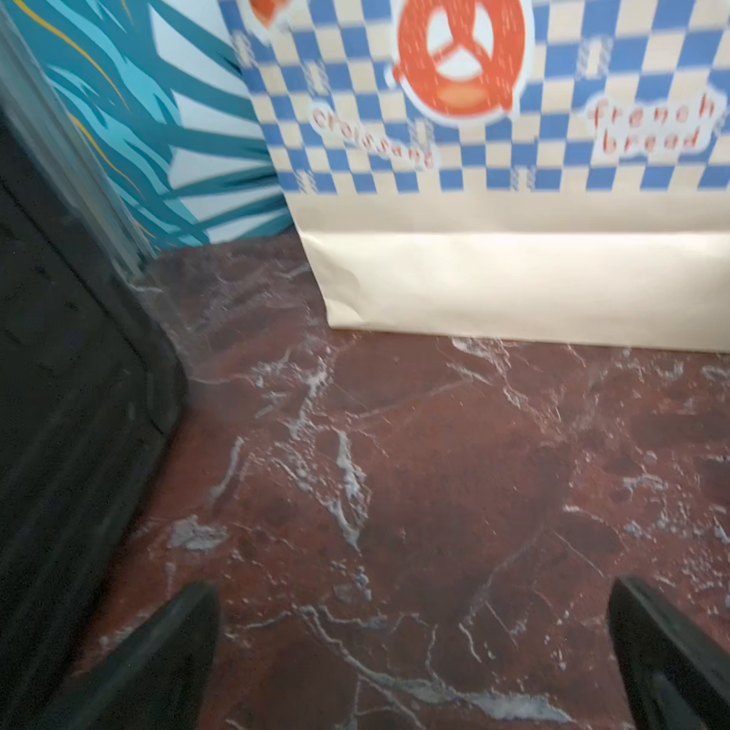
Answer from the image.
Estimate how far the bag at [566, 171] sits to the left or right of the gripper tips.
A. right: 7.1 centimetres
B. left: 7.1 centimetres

A

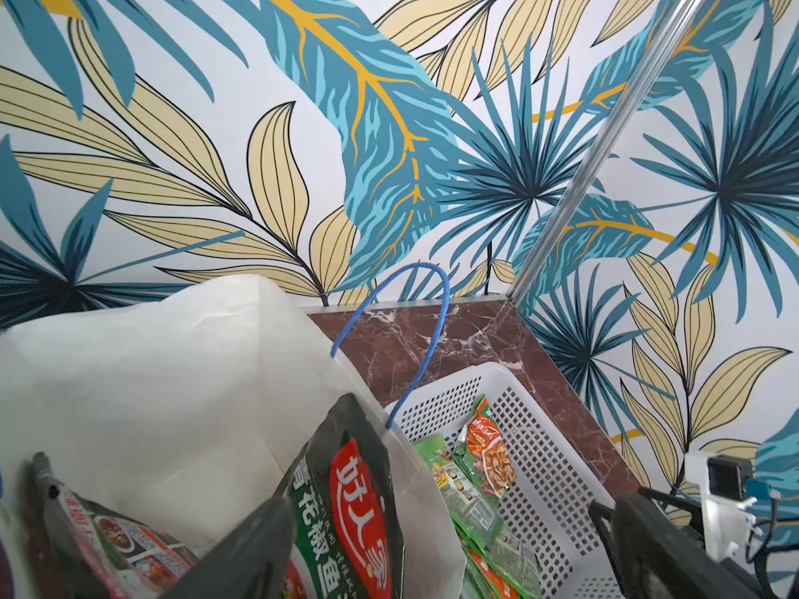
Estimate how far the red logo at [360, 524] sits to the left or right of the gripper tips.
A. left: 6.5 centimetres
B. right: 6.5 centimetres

A

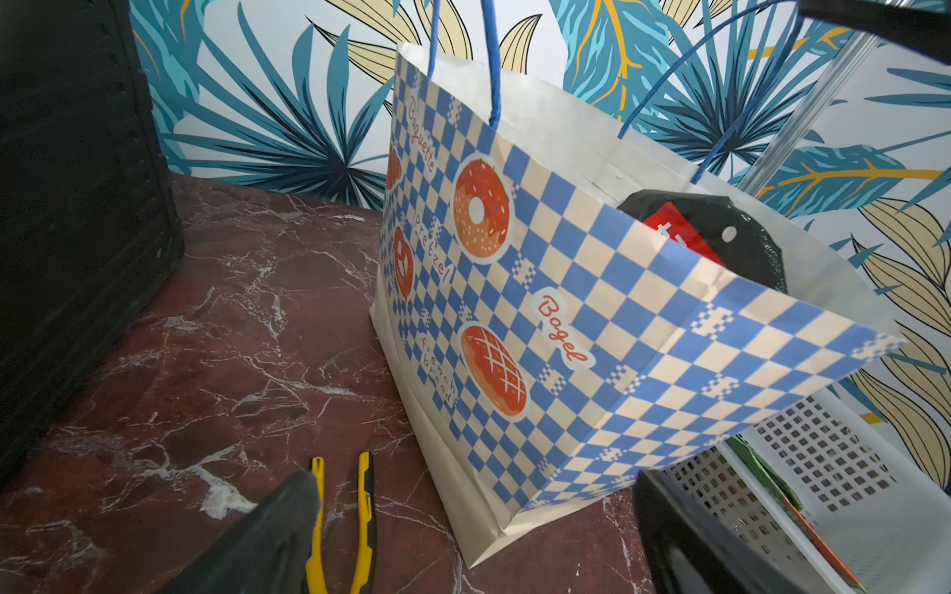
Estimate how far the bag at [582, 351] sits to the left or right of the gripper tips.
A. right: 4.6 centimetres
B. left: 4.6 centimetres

A

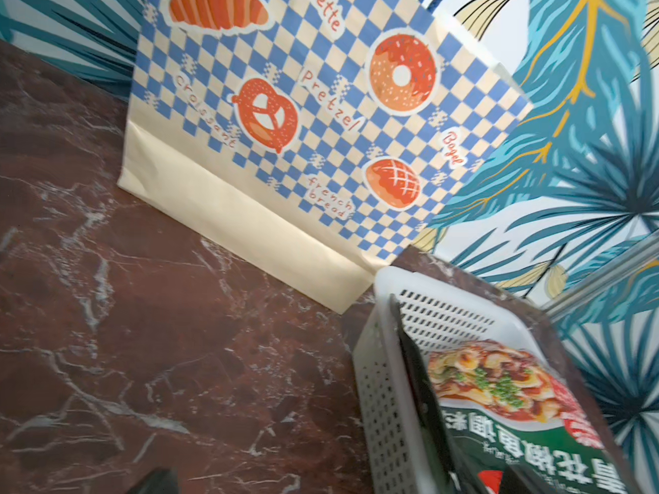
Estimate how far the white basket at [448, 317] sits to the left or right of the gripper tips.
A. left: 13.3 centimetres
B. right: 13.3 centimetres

B

